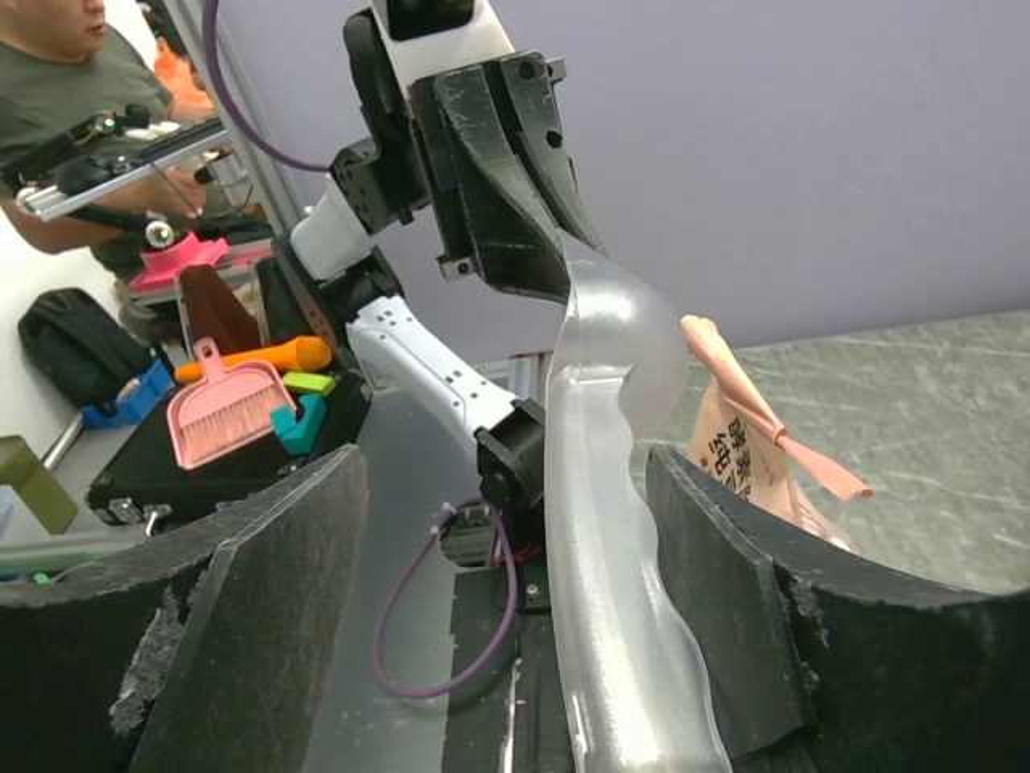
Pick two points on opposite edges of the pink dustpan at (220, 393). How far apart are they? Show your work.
Actual size ≈ 14.1 cm
Opposite edges: (168, 420), (273, 367)
Apparent size = √((273 − 168)² + (420 − 367)²) = 118 px
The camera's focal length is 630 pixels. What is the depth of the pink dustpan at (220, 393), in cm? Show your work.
Distance = focal length × actual size ÷ apparent size = 630 × 14.1 ÷ 118 = 75.3 cm
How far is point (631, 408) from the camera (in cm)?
18.2
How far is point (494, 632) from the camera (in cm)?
56.9
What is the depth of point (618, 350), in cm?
18.3
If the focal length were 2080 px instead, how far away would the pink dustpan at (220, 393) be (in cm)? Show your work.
Distance = focal length × actual size ÷ apparent size = 2080 × 14.1 ÷ 118 = 248.5 cm
